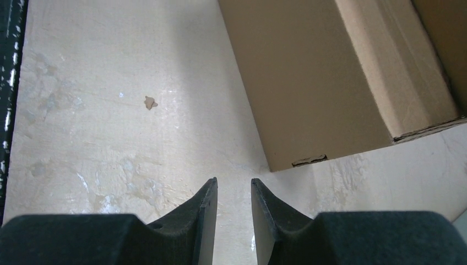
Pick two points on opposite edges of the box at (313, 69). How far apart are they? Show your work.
Actual size: about 18.9 cm
Edge pixels: (246, 90), (427, 36)
Size in pixels = sqrt((427 - 246)^2 + (90 - 36)^2) = 189 px
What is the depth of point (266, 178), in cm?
29.4
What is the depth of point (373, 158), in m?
0.348
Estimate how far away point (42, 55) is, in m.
0.256
